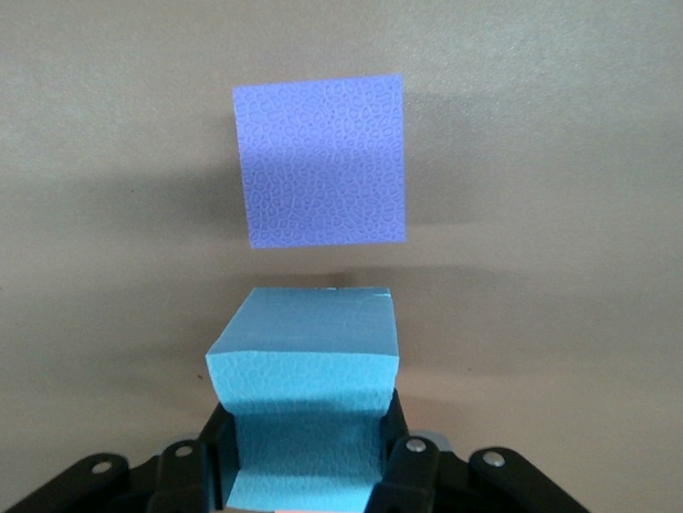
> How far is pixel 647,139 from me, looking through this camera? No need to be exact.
200 millimeters.
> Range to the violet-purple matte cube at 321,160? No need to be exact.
151 millimeters.
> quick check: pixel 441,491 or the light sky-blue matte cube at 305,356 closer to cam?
Pixel 441,491.
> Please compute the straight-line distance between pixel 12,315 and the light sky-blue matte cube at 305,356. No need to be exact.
221 millimeters.
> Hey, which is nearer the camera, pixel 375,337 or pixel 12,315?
Pixel 375,337.
